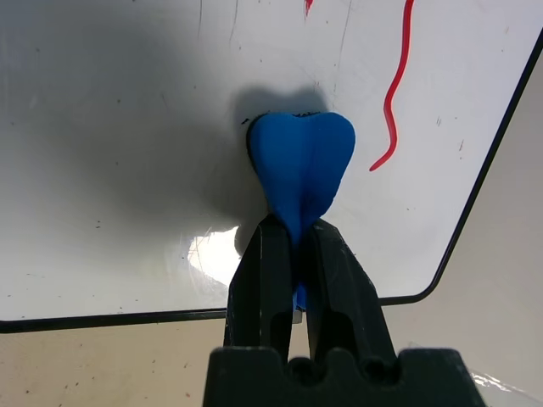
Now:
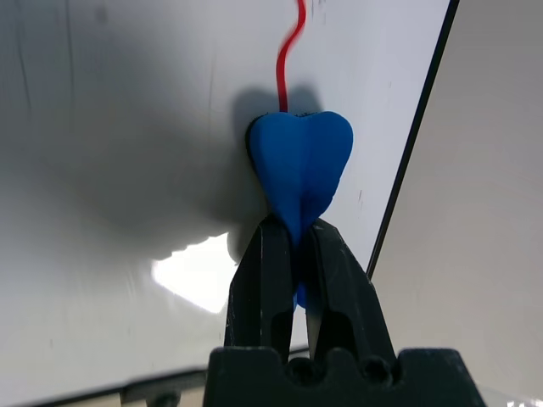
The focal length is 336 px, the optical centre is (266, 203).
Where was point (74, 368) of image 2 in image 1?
[171, 280]
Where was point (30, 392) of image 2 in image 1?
[134, 297]
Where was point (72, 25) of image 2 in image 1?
out of view
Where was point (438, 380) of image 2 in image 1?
on the gripper
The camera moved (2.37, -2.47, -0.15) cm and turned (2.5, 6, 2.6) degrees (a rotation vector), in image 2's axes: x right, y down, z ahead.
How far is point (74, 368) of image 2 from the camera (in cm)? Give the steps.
Match in image 1: (171, 280)
Lens distortion: small
Without the rotation = (171, 280) rotated by (-2.5, -6, -2.6) degrees = (135, 304)
Disparity in y = 304 - 368 = -64 px
Pixels from centre = 304 - 203 = 101 px
Depth = (focal length · move down - pixels from centre · move ahead) / disparity = (336 · (-2.47) - 101 · (-0.15)) / (-64) = (-829.92 - (-15.15)) / (-64) = -814.77 / (-64) = 12.7 cm
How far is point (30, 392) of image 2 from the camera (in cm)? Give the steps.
Match in image 1: (134, 297)
Lens distortion: small
Without the rotation = (134, 297) rotated by (-2.5, -6, -2.6) degrees = (94, 325)
Disparity in y = 325 - 392 = -67 px
Pixels from centre = 325 - 203 = 122 px
Depth = (focal length · move down - pixels from centre · move ahead) / disparity = (336 · (-2.47) - 122 · (-0.15)) / (-67) = (-829.92 - (-18.3)) / (-67) = -811.62 / (-67) = 12.1 cm
